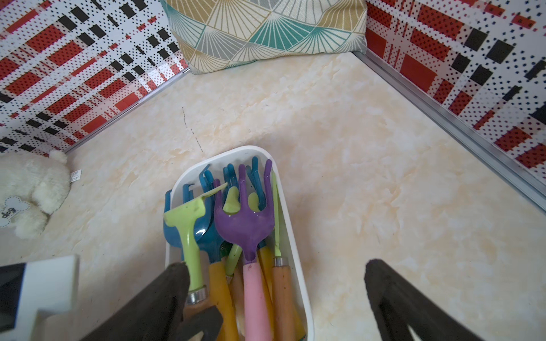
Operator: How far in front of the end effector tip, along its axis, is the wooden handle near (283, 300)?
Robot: About 2.4 in
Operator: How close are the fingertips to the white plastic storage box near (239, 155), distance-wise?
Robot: About 8.0 in
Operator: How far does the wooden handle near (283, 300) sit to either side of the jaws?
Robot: Right: 0.3 in
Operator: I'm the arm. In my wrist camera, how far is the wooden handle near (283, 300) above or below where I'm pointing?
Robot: Down: 4.8 in
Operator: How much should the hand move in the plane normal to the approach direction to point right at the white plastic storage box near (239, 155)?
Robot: Left: 2.1 in, down: 0.9 in
